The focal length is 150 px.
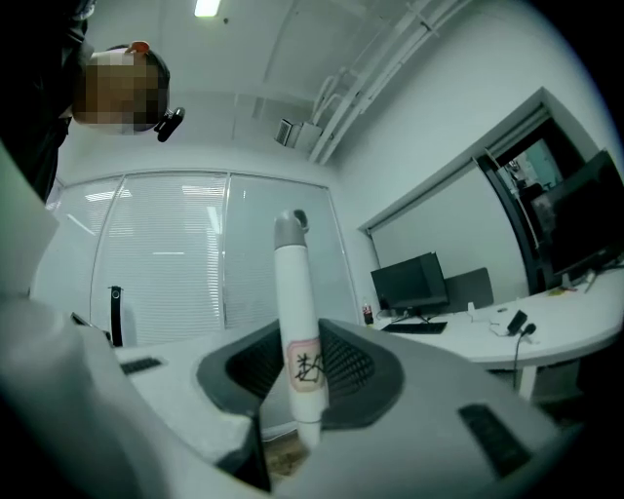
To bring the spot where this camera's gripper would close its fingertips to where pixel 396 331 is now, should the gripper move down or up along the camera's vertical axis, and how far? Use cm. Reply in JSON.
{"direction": "down", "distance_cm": 48.9}

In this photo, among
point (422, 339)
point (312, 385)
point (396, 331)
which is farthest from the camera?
point (396, 331)

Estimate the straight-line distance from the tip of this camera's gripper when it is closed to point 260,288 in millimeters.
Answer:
1063

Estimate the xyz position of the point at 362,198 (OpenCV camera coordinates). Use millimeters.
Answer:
(639, -584, 1593)

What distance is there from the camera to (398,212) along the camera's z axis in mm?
1333

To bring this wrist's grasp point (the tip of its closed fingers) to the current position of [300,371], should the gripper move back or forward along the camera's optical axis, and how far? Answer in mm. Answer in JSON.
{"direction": "back", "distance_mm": 32}

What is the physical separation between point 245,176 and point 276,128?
3.969 feet

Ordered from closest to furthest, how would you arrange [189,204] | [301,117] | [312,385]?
[312,385] < [189,204] < [301,117]

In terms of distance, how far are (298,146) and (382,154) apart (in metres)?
1.117

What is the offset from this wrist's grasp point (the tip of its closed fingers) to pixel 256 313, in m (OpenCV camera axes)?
(-0.360, 0.423, 0.900)

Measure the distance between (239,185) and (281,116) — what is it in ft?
5.081

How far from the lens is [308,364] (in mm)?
76

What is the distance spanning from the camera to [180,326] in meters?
0.751

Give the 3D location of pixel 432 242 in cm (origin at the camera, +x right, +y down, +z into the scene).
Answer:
(106.8, -5.7, 103.2)

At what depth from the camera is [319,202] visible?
5.333 ft

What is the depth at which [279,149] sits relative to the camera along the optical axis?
5.519ft

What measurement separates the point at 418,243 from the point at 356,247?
63.6 centimetres

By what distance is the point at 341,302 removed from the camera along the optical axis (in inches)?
51.27

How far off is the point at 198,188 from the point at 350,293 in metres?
1.746

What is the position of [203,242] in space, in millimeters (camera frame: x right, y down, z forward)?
(-801, -52, 1007)

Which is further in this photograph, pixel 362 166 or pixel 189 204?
pixel 362 166

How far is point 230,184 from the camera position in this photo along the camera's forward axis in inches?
49.83

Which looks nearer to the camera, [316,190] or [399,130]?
[399,130]

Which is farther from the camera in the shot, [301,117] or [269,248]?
[301,117]

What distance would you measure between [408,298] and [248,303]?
3.951 ft

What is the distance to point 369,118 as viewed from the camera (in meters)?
1.352

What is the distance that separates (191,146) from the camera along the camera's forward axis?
3.937ft
